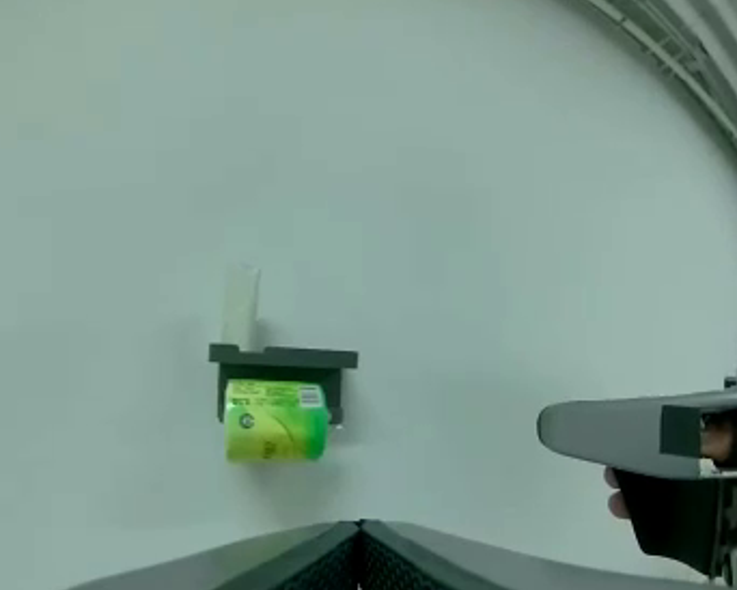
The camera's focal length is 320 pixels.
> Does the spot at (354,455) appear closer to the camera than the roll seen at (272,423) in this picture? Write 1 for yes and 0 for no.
0
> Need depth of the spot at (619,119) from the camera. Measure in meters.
It's roughly 0.855 meters from the lens.
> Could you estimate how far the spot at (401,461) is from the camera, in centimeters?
Its depth is about 44.6 centimeters.
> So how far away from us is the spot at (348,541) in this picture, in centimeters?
That's 8.0 centimeters.
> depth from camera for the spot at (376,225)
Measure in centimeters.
Roughly 50.5 centimeters from the viewpoint.
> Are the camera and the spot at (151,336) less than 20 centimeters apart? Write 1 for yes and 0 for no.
0
